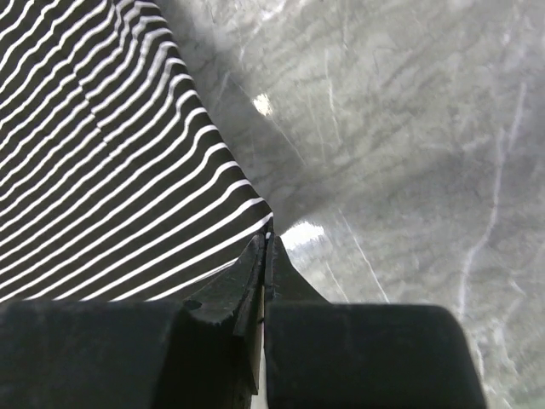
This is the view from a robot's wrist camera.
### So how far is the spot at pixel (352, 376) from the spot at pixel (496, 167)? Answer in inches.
Just about 7.1 in.

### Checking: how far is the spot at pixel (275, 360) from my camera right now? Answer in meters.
That's 0.031 m.

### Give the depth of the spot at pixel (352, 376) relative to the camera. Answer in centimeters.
Around 2.9 cm.

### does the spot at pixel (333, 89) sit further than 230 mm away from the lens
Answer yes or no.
no

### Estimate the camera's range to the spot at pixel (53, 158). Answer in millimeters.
Somewhere near 219 mm.

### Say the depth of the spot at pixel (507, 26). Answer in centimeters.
About 15.6 cm from the camera.

